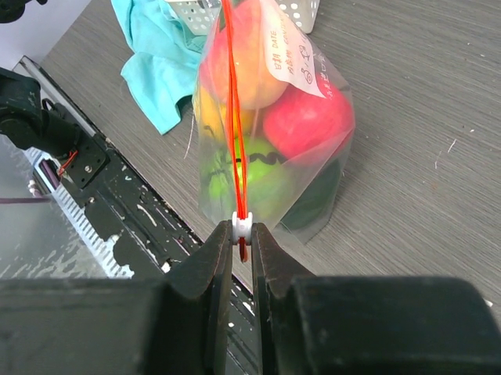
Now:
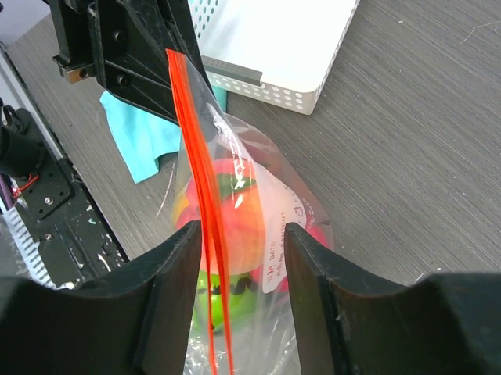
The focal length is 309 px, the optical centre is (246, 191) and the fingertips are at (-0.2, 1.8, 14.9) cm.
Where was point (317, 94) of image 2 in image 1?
[313, 6]
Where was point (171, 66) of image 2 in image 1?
out of view
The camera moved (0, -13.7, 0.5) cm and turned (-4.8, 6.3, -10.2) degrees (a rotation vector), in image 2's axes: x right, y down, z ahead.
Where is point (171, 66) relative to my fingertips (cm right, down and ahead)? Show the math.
In image 1: out of view, so can't triangulate
Estimated depth ≈ 17.2 cm
Right of the camera = (x - centre x) · depth / focal length = (171 - 246) · 17.2 / 309 = -4.2 cm
Down from the camera = (y - centre y) · depth / focal length = (66 - 191) · 17.2 / 309 = -7.0 cm
From the fingertips = (right, down, depth) - fingertips = (-4.2, -7.0, 17.2) - (-0.2, 1.8, 14.9) = (-4.0, -8.8, 2.3) cm
Would closing now pinch that exact spot? no
